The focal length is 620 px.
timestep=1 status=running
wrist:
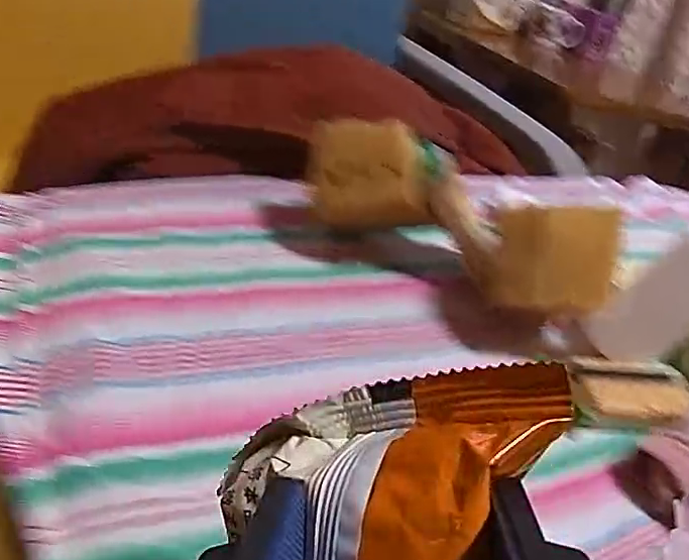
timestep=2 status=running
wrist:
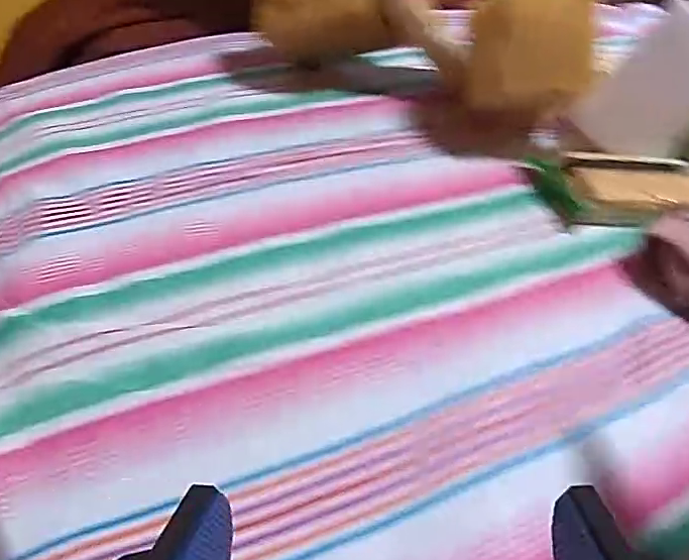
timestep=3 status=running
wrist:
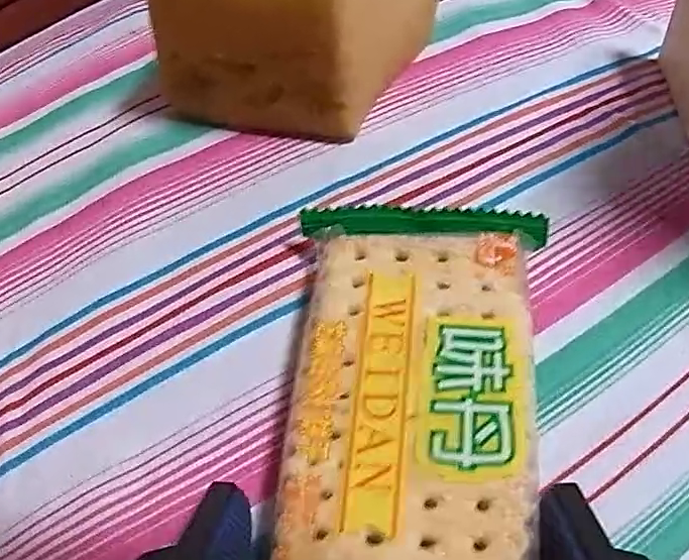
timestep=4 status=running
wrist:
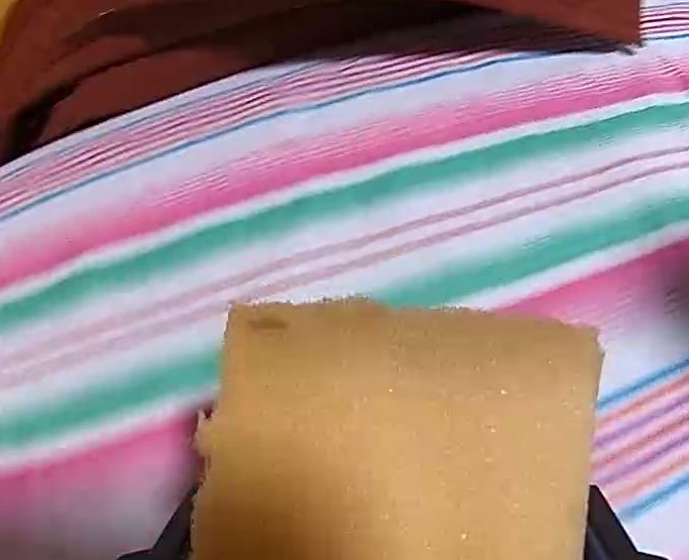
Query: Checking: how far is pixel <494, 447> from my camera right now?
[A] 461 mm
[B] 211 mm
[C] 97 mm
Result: C
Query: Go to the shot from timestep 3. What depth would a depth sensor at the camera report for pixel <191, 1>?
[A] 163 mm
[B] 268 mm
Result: A
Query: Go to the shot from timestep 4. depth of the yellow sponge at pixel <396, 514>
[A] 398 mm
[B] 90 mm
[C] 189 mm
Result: B
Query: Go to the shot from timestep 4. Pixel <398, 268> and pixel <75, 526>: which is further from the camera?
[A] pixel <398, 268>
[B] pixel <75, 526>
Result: A
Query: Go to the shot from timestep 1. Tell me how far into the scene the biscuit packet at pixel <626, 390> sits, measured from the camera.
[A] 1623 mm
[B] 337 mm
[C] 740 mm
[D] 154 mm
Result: B
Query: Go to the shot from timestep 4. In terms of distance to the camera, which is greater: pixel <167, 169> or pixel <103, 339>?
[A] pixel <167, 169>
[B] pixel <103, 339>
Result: A
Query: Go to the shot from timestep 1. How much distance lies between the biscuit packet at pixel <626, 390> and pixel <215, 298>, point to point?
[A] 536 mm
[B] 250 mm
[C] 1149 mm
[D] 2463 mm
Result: B
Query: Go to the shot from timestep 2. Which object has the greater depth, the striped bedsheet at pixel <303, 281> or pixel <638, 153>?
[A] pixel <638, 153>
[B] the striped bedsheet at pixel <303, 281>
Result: A
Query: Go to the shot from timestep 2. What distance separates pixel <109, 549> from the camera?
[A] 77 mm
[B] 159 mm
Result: B
